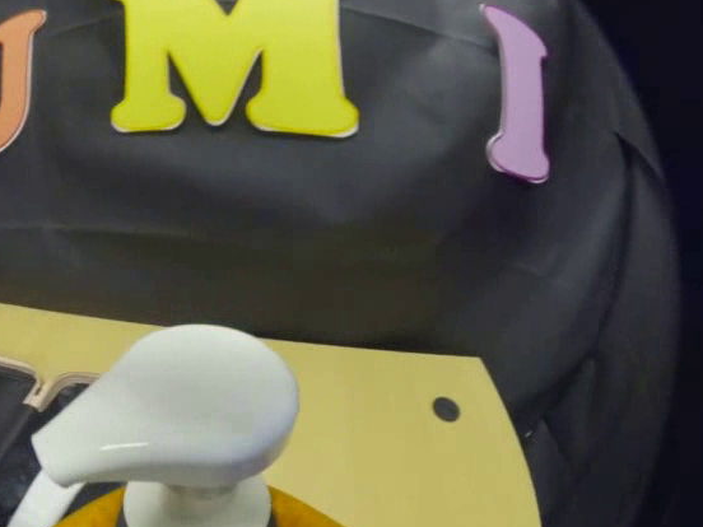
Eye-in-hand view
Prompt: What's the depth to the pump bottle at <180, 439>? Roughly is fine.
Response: roughly 6 cm

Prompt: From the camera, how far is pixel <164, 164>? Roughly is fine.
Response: roughly 55 cm

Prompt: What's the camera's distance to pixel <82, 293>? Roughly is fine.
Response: roughly 63 cm

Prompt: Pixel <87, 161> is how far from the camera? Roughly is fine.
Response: roughly 53 cm

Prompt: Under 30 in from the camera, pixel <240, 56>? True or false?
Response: true

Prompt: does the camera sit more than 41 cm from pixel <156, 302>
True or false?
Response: true

